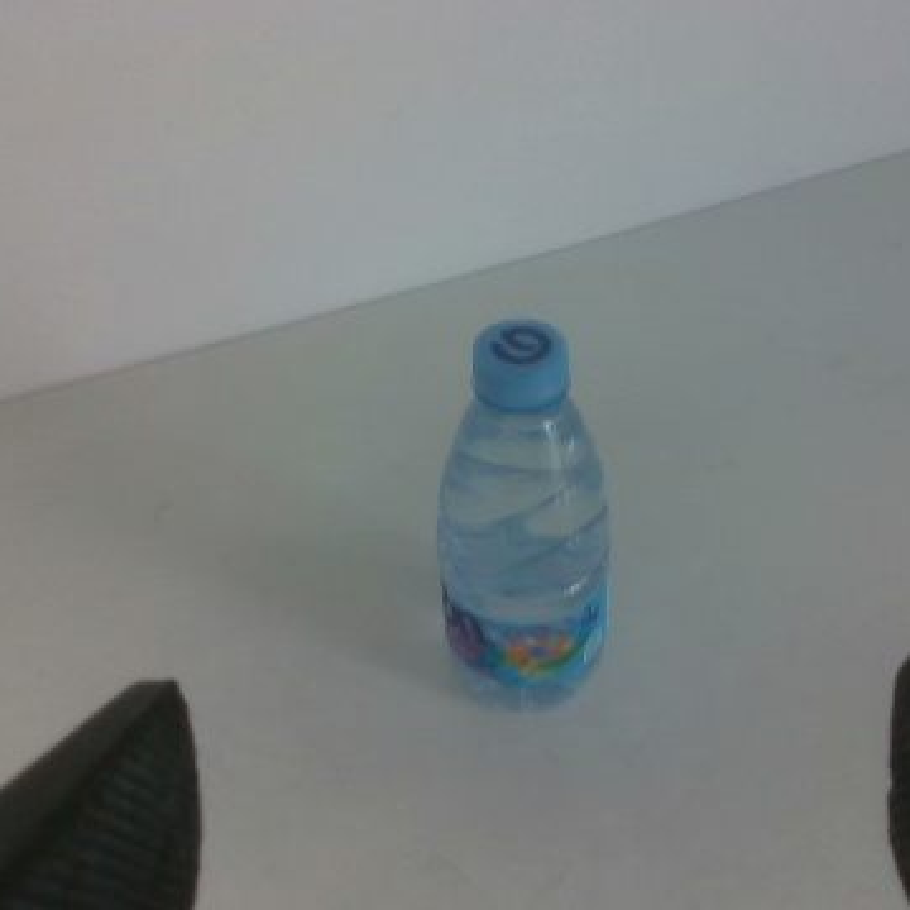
**How far forward of the tool tip is the bottle at (529, 516), along the tool axis, in inches? Leave out the unit.**
10.6

